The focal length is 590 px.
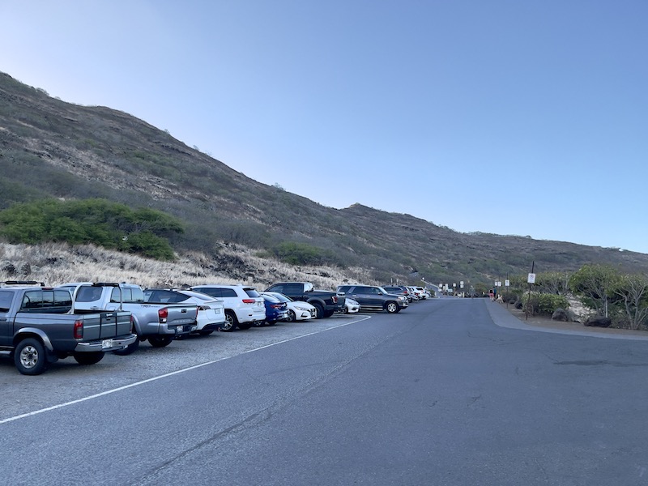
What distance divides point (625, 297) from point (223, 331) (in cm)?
1819

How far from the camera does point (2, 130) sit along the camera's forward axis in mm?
64812

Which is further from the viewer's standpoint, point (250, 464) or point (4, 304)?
point (4, 304)

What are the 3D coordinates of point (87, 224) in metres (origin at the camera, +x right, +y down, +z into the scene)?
(-16.52, -1.27, 41.22)

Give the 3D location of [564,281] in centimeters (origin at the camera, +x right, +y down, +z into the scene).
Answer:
(1954, 312, 4794)

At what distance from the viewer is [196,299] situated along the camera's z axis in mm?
18031

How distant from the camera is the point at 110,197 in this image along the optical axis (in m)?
54.5

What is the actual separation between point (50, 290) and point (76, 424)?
220 inches

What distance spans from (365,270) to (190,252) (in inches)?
1305

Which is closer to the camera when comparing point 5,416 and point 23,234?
point 5,416

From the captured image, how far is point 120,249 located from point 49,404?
116 feet

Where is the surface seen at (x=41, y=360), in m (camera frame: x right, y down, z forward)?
(-5.21, 2.18, 10.91)

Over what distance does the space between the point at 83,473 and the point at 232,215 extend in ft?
238

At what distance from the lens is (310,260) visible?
65125 millimetres

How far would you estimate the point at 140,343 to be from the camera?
17.2 meters

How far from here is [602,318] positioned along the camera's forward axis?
2675 centimetres

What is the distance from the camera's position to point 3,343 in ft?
37.0

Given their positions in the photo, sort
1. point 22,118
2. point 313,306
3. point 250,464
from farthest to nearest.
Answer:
point 22,118
point 313,306
point 250,464

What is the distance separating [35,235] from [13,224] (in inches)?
53.4

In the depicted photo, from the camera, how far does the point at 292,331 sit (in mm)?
21625

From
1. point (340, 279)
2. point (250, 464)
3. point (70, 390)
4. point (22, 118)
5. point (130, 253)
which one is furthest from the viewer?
point (22, 118)

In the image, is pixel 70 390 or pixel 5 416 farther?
pixel 70 390

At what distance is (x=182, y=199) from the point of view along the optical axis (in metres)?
74.4
